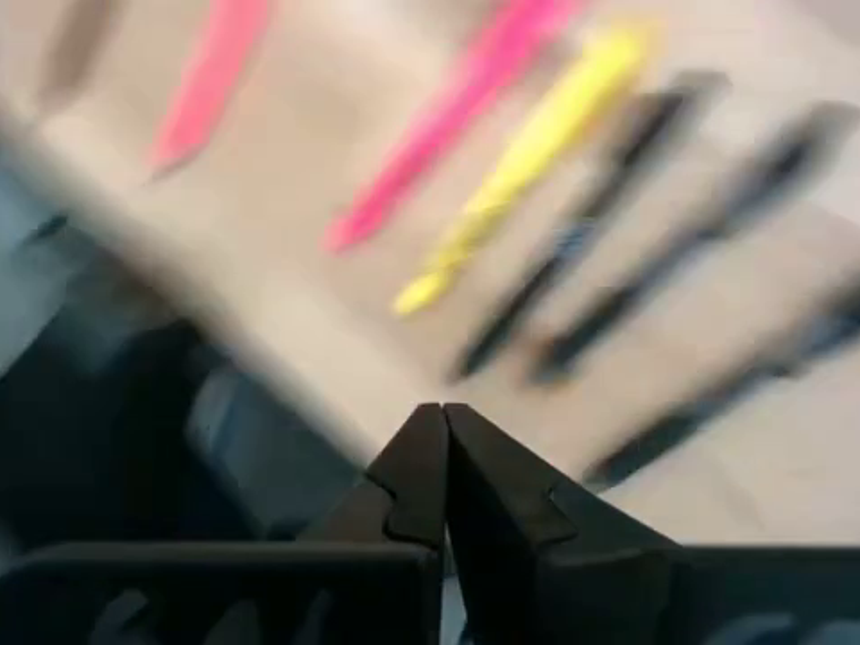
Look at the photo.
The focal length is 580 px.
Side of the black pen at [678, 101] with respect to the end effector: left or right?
right
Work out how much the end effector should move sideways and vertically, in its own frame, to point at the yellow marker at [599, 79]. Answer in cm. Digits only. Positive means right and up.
(6.6, 6.6)
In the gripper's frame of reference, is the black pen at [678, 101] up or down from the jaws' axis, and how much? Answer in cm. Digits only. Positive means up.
5.8
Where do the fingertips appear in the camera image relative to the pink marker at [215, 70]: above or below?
below
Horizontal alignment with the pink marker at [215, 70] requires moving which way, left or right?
left
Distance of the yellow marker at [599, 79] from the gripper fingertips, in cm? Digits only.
16.0
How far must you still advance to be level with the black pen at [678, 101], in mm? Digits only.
127
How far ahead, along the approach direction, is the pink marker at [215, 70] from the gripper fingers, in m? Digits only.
0.190
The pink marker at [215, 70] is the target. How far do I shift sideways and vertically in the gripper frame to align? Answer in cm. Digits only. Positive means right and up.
(-8.7, 7.2)
